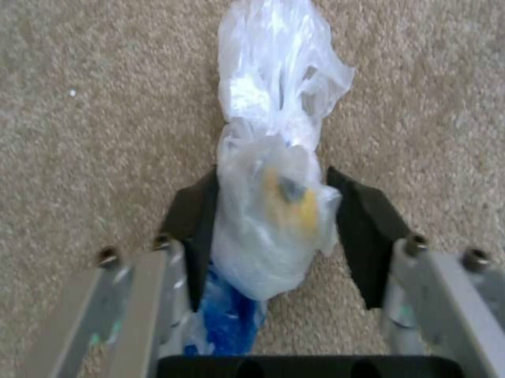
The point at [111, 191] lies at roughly 20.0 cm from the camera.
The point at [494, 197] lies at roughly 18.0 cm from the camera.
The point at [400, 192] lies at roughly 18.5 cm from the camera.
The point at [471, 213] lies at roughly 17.9 cm from the camera.
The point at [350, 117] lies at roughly 19.7 cm from the camera.
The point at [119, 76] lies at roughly 21.5 cm from the camera.
